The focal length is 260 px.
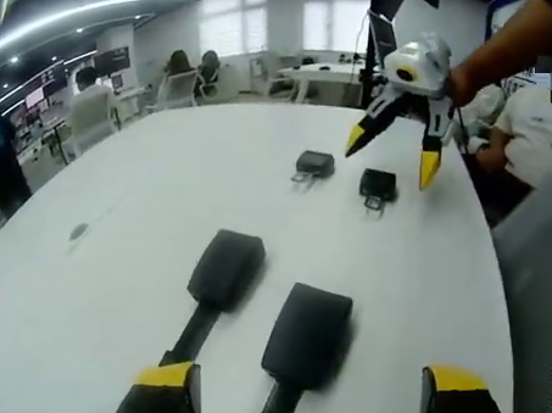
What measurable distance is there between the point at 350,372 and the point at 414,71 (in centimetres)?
33.1

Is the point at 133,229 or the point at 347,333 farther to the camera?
the point at 133,229

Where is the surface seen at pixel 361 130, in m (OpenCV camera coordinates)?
(0.115, -0.109, 0.338)

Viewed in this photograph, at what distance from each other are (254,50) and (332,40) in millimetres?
1465

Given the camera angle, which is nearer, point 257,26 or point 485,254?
point 485,254

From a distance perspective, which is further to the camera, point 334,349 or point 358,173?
point 358,173

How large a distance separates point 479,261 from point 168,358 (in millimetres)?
341

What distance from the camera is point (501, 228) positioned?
0.830ft

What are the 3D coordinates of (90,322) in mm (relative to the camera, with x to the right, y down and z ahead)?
(-207, 113, 208)

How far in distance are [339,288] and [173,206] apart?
268 millimetres

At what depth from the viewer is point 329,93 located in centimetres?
268.5

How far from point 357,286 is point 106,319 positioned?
0.861ft

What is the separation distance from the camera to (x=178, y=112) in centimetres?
95.5

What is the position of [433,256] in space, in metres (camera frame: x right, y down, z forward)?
(0.174, 0.051, 0.246)

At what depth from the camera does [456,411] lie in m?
0.050

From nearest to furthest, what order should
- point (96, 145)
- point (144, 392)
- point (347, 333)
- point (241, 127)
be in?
1. point (144, 392)
2. point (347, 333)
3. point (241, 127)
4. point (96, 145)

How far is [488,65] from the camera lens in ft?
0.785

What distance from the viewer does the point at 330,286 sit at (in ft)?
0.751

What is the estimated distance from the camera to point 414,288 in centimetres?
21.5

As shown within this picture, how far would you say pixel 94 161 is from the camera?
2.133 feet

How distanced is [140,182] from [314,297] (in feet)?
1.375

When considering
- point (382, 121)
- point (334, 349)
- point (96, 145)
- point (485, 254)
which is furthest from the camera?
point (96, 145)

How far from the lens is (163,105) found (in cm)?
270.3
